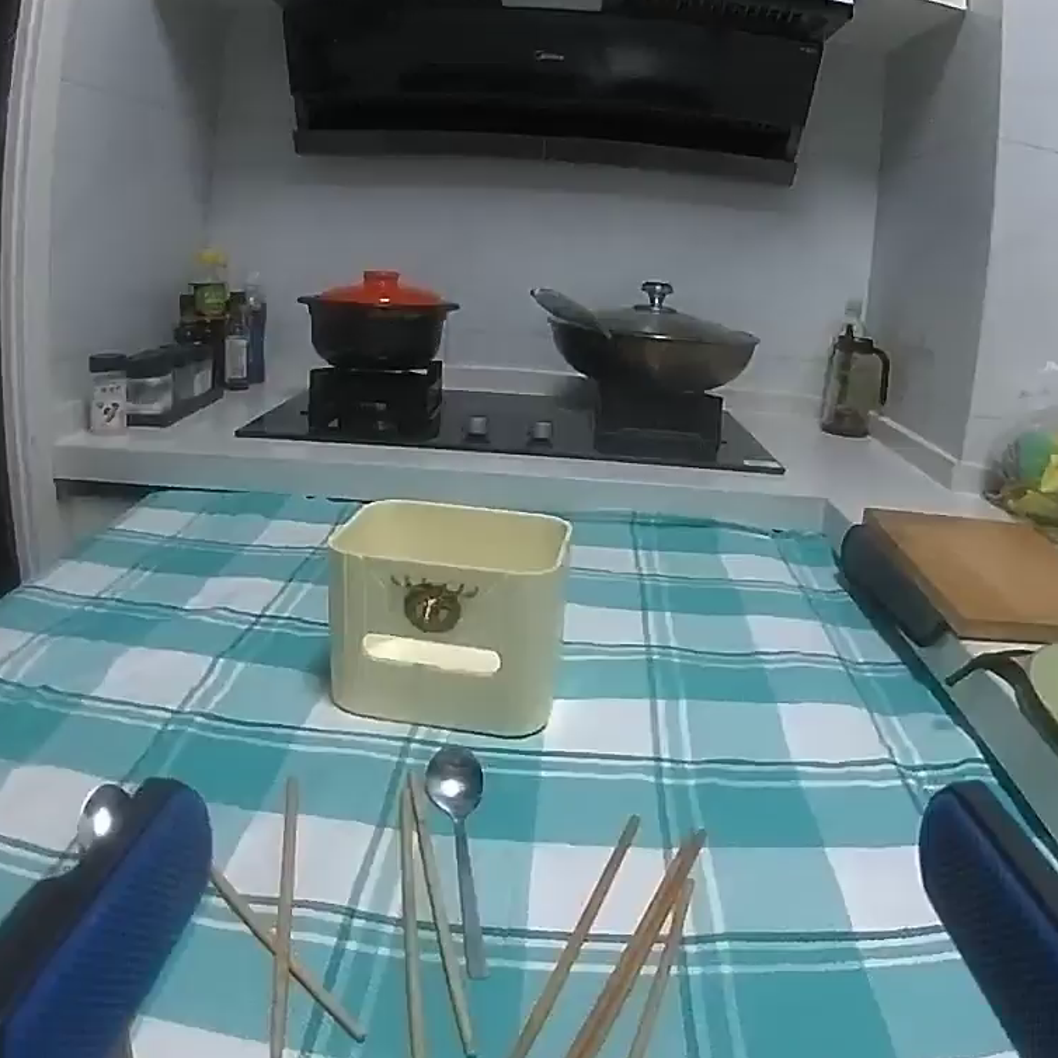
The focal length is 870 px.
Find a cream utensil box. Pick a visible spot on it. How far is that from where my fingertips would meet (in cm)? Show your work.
Where the fingertips would meet: at (568, 765), depth: about 12.9 cm
Cream utensil box: at (446, 605), depth: about 56.0 cm
Ahead = object depth - fingertip depth = 56.0 - 12.9 = 43.1 cm
Right of the fingertips: about -7.6 cm
Down from the fingertips: about 1.4 cm
Total distance = sqrt(ahead^2 + right^2 + down^2) = sqrt(43.1^2 + (-7.6)^2 + 1.4^2) = 43.8 cm
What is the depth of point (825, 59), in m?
1.383
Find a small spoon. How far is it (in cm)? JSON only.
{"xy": [453, 775], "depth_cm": 50.8}
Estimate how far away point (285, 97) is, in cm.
140.4
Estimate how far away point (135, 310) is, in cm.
122.1
